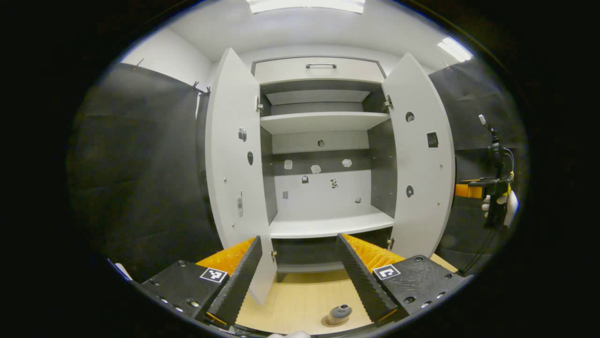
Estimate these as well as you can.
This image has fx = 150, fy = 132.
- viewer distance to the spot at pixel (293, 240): 28 inches.
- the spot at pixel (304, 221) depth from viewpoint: 22 inches.
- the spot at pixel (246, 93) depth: 13 inches.
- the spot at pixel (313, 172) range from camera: 28 inches.
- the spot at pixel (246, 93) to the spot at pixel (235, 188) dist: 11 inches.
